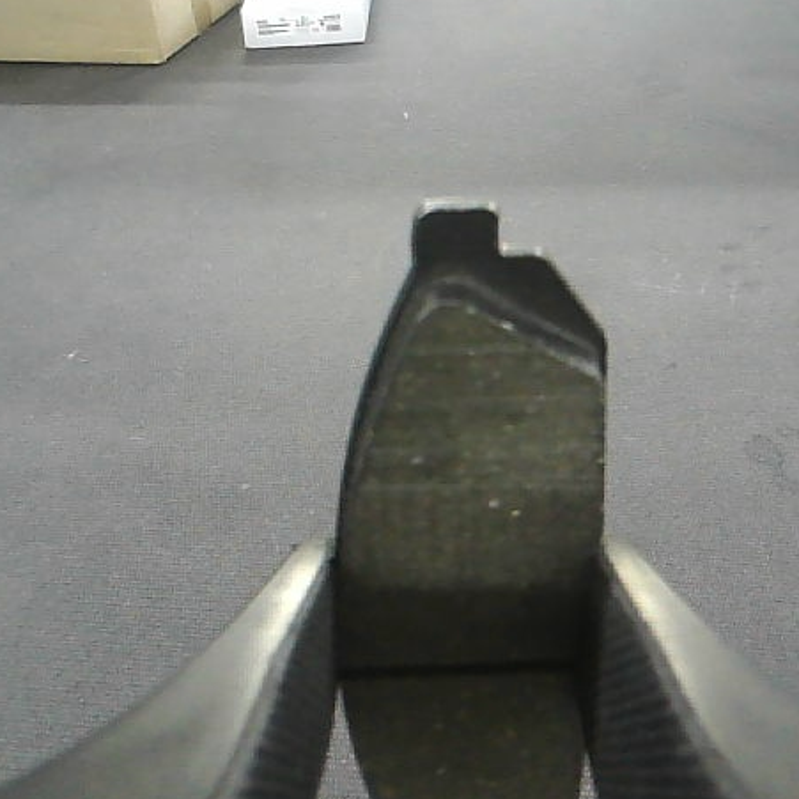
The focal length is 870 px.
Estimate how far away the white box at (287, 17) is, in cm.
97.4
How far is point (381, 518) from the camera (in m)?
0.114
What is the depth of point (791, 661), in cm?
36.2
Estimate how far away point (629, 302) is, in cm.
57.7
